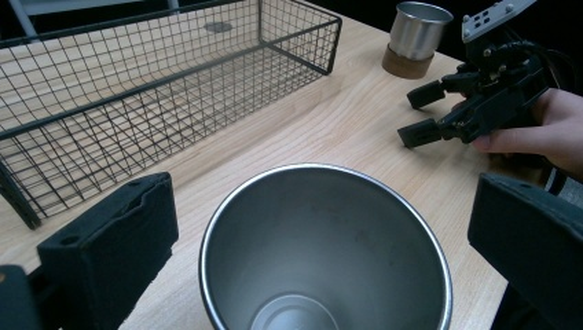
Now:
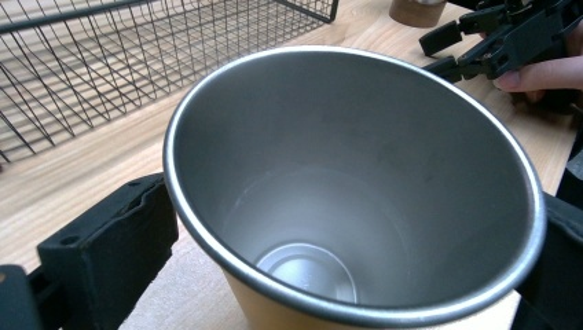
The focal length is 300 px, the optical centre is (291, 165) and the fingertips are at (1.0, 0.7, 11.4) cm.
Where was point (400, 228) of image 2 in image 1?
[372, 295]
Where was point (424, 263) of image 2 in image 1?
[387, 328]
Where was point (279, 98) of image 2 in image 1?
[278, 197]
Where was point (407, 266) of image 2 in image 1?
[377, 327]
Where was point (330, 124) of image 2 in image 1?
[317, 212]
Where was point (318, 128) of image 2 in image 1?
[308, 214]
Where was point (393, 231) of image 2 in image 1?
[368, 296]
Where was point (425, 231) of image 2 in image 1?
[389, 302]
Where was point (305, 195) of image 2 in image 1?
[298, 260]
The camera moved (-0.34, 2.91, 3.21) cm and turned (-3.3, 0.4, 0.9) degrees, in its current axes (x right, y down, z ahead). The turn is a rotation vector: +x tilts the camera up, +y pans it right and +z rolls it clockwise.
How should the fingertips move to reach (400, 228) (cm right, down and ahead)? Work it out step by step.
In image 1: (372, 295)
Lens distortion: small
Corrected for the turn = (372, 295) rotated by (3.3, -0.4, -0.9) degrees = (370, 274)
Disparity in y = 274 - 228 = 46 px
Pixels from centre = 274 - 165 = 109 px
Depth = (focal length * move down - pixels from centre * move ahead) / disparity = (300 * 2.91 - 109 * 3.21) / 46 = (873 - 349.89) / 46 = 523.11 / 46 = 11.4 cm
Right of the camera = (x - centre x) * depth / focal length = (400 - 291) * 11.4 / 300 = 4.1 cm
Down from the camera = (y - centre y) * depth / focal length = (228 - 165) * 11.4 / 300 = 2.4 cm
From the fingertips = (right, down, depth) - fingertips = (4.1, 2.4, 11.4) - (1.0, 0.7, 11.4) = (3.1, 1.7, 0.0) cm
Would closing now pinch that exact spot? maybe
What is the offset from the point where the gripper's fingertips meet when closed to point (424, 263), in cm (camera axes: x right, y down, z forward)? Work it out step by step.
In image 1: (387, 328)
Lens distortion: small
Corrected for the turn = (387, 328) rotated by (3.3, -0.4, -0.9) degrees = (384, 305)
Disparity in y = 305 - 263 = 42 px
Pixels from centre = 305 - 165 = 140 px
Depth = (focal length * move down - pixels from centre * move ahead) / disparity = (300 * 2.91 - 140 * 3.21) / 42 = (873 - 449.4) / 42 = 423.6 / 42 = 10.1 cm
Right of the camera = (x - centre x) * depth / focal length = (424 - 291) * 10.1 / 300 = 4.5 cm
Down from the camera = (y - centre y) * depth / focal length = (263 - 165) * 10.1 / 300 = 3.3 cm
From the fingertips = (right, down, depth) - fingertips = (4.5, 3.3, 10.1) - (1.0, 0.7, 11.4) = (3.5, 2.6, -1.3) cm
Would closing now pinch that exact spot? no
